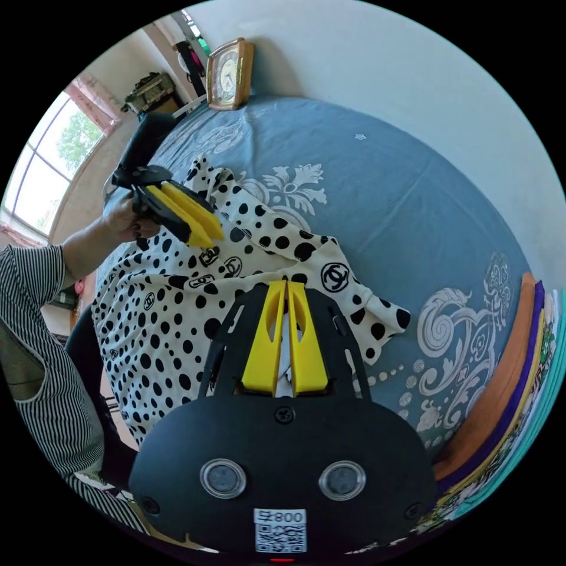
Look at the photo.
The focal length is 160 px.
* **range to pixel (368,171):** 23.7 centimeters
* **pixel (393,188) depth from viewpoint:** 21.9 centimeters
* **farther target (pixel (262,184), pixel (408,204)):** pixel (262,184)
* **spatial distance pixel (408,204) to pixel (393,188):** 4.0 centimeters
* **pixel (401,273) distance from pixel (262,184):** 28.4 centimeters
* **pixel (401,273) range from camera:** 19.5 centimeters
